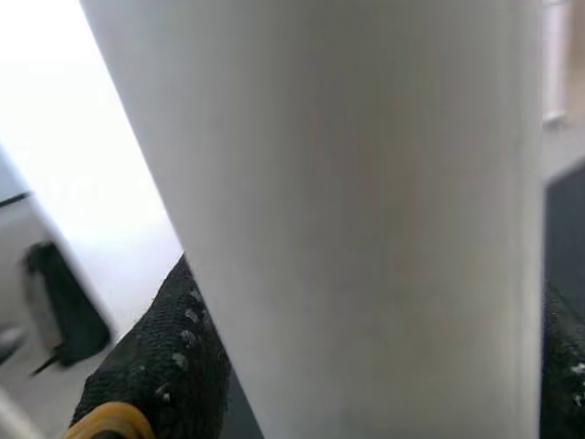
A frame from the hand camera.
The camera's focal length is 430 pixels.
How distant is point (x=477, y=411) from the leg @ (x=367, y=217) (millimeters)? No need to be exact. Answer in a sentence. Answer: The actual distance between the leg @ (x=367, y=217) and point (x=477, y=411) is close to 30 millimeters.
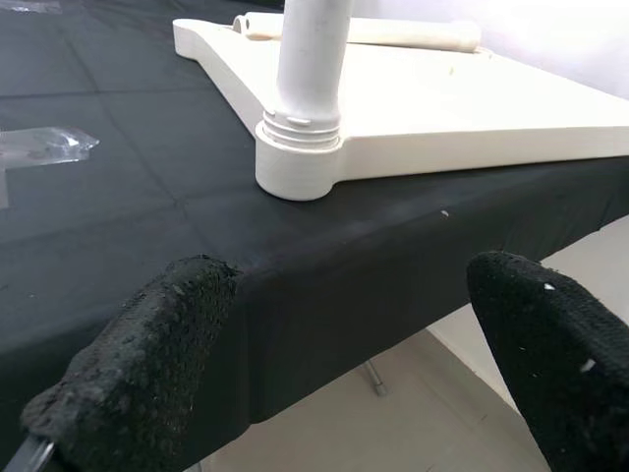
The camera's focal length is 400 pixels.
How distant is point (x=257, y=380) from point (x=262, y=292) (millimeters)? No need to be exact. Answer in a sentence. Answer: The actual distance between point (x=262, y=292) and point (x=257, y=380) is close to 49 millimeters.
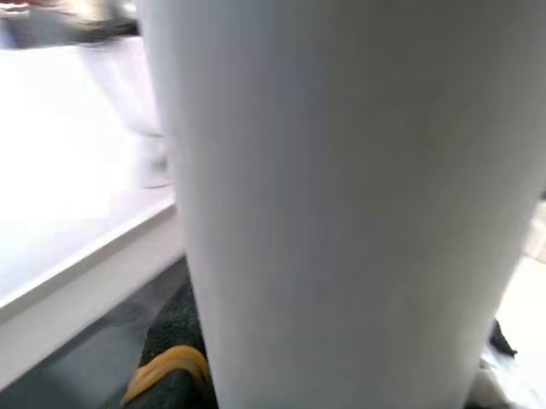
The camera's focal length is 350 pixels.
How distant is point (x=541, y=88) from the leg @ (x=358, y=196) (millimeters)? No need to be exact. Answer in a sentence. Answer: The actual distance between the leg @ (x=358, y=196) and point (x=541, y=88) is close to 26 millimeters.
